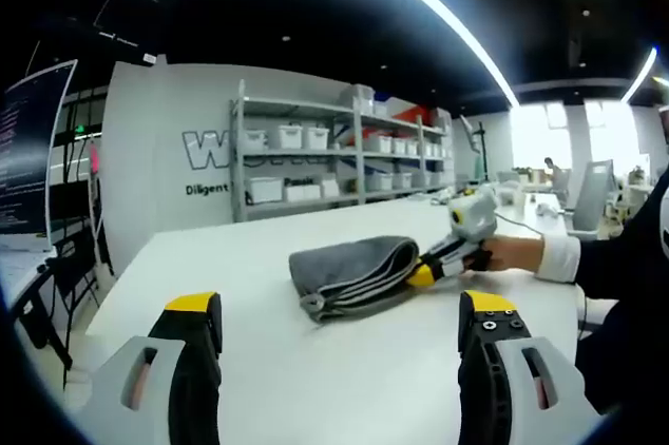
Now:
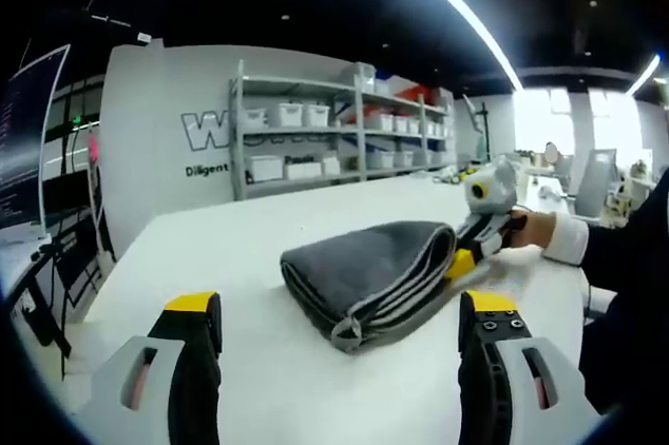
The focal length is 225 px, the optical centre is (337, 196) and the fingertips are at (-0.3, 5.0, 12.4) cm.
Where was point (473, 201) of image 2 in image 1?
[454, 225]
